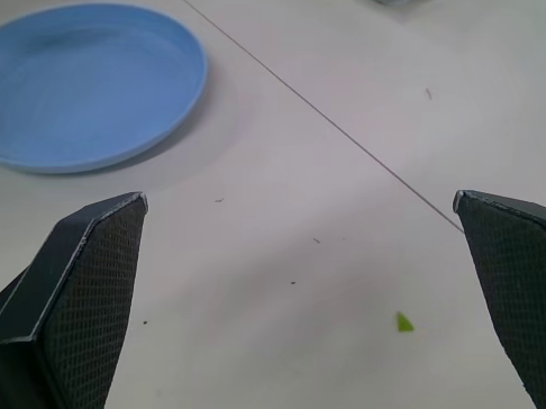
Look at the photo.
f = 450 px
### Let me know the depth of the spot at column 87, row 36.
37.3 centimeters.

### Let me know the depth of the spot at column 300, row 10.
45.0 centimeters.

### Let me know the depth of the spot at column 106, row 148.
29.2 centimeters.

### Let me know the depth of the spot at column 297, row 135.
33.4 centimeters.

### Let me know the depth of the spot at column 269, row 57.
39.4 centimeters.

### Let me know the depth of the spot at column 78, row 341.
6.6 centimeters.

